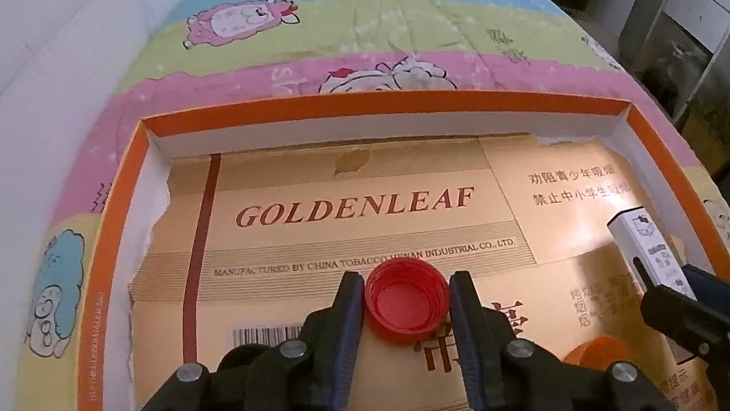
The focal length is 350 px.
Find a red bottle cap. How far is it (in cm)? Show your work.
Position in the image: (407, 298)
Edge pixels: (406, 257), (406, 341)
Apparent size = 341 - 257 = 84 px
Actual size ≈ 3.1 cm
Depth = focal length * actual size / apparent size = 350 * 3.1 / 84 = 12.9 cm
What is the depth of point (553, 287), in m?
0.141
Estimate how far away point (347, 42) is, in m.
0.255
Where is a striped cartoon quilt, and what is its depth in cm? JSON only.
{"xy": [390, 21], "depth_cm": 28.6}
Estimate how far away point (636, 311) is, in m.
0.136
